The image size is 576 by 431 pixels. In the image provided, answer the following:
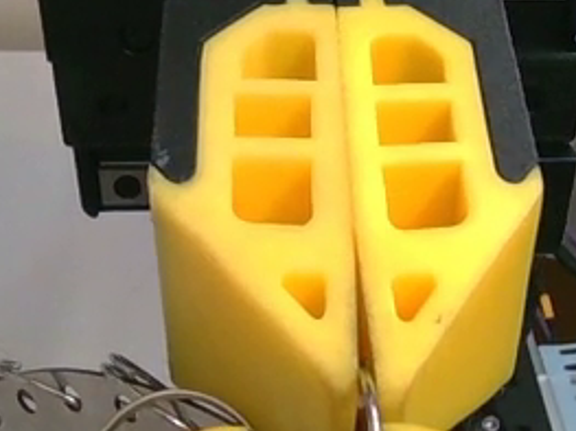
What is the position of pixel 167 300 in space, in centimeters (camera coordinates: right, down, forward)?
(-1.6, 1.1, 11.4)

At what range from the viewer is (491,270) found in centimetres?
10.3

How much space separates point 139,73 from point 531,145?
76 millimetres

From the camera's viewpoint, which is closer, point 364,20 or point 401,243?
point 401,243

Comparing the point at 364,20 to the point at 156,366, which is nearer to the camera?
the point at 364,20

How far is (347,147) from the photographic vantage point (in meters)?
0.113

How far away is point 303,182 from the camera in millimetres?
112

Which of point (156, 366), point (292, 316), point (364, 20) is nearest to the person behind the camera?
point (292, 316)

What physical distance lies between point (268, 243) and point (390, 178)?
0.019 meters

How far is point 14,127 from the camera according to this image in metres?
0.648

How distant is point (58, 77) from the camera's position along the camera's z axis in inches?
6.17

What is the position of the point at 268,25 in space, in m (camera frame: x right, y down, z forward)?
(-0.003, -0.028, 0.126)

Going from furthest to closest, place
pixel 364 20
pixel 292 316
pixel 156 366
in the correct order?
pixel 156 366 > pixel 364 20 > pixel 292 316

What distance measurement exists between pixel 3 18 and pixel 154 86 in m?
0.635

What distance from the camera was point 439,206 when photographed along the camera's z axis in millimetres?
114

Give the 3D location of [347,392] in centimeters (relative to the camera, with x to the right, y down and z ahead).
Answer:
(0.6, 1.9, 9.4)

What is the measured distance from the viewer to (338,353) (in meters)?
0.095

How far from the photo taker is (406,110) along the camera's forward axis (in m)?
0.117

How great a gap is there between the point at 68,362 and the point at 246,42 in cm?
40.2

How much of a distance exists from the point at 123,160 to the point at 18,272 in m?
0.395

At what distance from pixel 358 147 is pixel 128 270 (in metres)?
0.451

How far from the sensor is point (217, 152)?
0.366 ft
